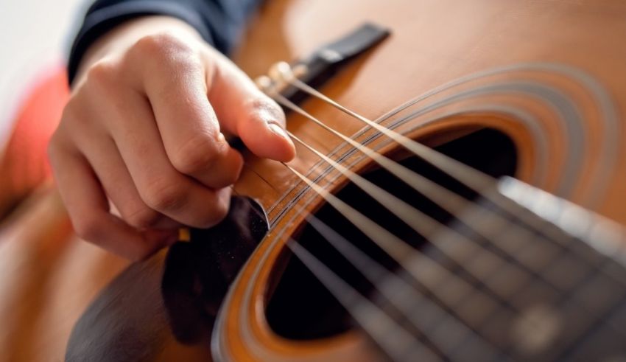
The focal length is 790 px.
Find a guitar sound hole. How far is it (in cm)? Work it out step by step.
Position in the image: (312, 297)
Endpoints: (270, 324), (496, 131)
Size in pixels = √((496 − 270)² + (324 − 131)²) = 297 px
Physical size ≈ 9.6 cm
Depth = focal length × physical size / size in pixels = 790 × 9.6 / 297 = 25.5 cm
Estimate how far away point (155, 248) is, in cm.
28.4
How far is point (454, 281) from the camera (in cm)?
19.9
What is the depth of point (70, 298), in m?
0.287
